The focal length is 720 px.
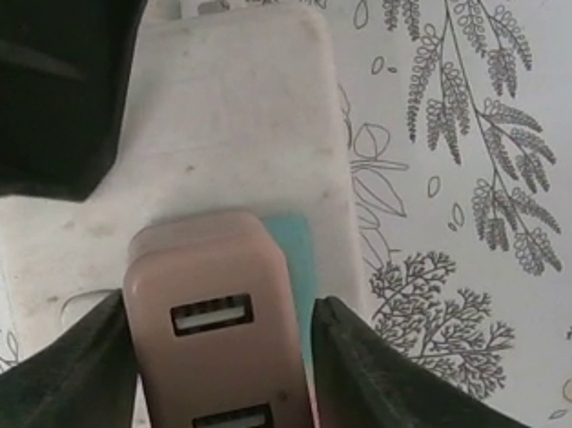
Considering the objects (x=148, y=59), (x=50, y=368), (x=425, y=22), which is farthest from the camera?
(x=425, y=22)

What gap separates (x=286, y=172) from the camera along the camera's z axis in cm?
15.3

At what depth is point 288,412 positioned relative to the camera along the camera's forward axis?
0.379ft

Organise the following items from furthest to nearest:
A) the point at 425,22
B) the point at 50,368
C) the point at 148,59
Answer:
the point at 425,22
the point at 148,59
the point at 50,368

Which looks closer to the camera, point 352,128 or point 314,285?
point 314,285

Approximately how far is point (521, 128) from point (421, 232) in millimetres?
38

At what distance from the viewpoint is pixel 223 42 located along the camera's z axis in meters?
0.148

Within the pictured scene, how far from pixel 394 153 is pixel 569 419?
0.092m

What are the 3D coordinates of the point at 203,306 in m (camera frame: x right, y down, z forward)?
(-0.013, 0.015, 0.112)

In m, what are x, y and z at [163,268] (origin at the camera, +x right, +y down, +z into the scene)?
(-0.019, 0.008, 0.110)

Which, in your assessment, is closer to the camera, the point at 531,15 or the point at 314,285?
the point at 314,285

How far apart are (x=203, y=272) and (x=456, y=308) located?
106 millimetres

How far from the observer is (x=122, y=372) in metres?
0.115

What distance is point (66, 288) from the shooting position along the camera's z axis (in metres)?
0.150

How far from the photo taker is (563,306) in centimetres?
20.2

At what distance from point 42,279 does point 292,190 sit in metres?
0.057

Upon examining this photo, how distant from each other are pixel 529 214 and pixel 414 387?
0.375ft

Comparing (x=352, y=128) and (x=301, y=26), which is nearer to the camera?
(x=301, y=26)

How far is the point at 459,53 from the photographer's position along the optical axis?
0.613 ft

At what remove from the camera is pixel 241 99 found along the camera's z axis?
0.491 feet

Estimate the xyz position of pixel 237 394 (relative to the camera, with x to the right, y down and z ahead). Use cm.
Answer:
(-0.8, 2.9, 11.4)

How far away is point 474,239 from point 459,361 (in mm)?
34

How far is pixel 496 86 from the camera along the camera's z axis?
0.622 feet
